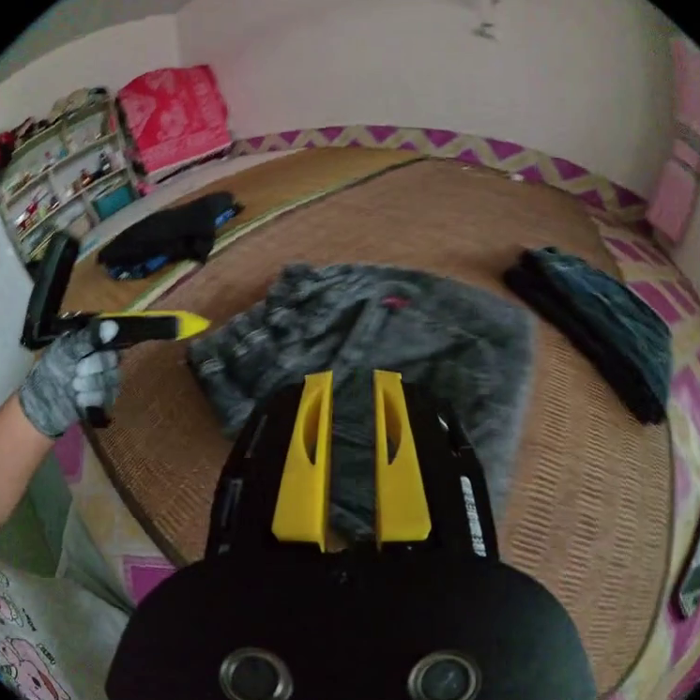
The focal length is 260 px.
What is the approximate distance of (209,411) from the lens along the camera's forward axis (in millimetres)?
327

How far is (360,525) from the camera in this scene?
216mm

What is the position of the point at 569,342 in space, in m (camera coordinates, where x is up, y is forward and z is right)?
(0.021, 0.365, 0.375)

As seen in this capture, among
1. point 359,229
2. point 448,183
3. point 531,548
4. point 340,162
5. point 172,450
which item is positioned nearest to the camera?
point 531,548

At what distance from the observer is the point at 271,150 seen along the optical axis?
7.368 ft

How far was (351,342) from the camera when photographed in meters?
0.35

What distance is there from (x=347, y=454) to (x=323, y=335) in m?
0.17

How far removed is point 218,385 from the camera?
34.3 centimetres

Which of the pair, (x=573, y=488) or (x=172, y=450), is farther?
(x=172, y=450)

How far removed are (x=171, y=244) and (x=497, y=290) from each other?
79.8cm

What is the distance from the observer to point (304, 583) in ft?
0.13

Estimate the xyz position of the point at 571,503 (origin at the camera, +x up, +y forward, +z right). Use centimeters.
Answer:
(-17.1, 20.8, 25.8)

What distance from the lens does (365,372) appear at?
0.34m

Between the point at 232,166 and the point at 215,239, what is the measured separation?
5.784 ft

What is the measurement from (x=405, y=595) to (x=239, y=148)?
3540 millimetres

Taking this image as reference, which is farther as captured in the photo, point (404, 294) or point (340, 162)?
point (340, 162)

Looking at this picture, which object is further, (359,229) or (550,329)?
(359,229)

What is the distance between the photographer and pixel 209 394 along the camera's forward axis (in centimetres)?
33.5

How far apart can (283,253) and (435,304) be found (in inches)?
15.82

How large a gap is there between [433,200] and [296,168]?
93.4 centimetres

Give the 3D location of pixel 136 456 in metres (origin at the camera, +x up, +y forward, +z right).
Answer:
(-0.139, 0.282, -0.299)

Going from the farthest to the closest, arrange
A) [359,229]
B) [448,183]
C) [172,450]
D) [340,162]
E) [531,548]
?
[340,162] > [448,183] > [359,229] > [172,450] > [531,548]

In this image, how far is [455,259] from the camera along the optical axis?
0.56 meters
